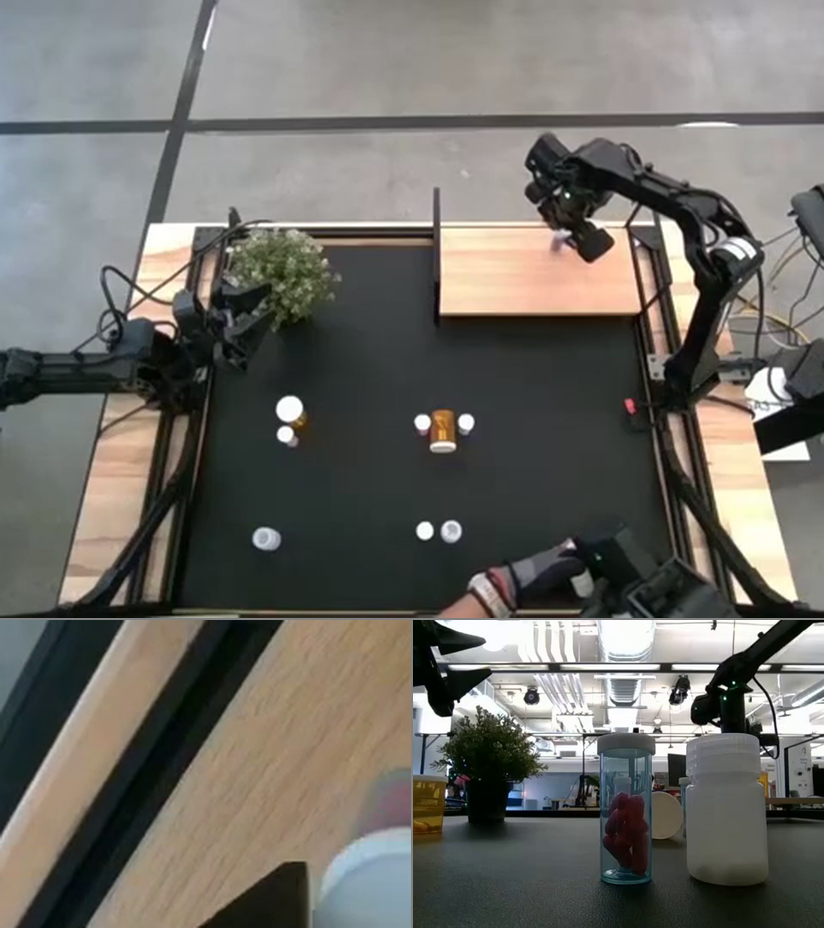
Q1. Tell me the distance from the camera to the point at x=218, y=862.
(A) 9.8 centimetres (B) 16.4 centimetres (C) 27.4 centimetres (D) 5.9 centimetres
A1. B

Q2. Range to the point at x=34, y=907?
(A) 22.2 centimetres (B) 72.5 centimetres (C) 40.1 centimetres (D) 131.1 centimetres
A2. A

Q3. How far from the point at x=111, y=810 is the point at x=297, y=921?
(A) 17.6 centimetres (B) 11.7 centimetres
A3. B

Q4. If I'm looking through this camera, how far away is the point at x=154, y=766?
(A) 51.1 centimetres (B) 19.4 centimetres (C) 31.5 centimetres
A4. B

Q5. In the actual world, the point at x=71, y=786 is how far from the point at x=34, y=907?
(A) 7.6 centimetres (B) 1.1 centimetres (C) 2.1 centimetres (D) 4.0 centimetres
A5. D

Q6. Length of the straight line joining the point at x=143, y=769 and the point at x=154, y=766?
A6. 0.4 centimetres

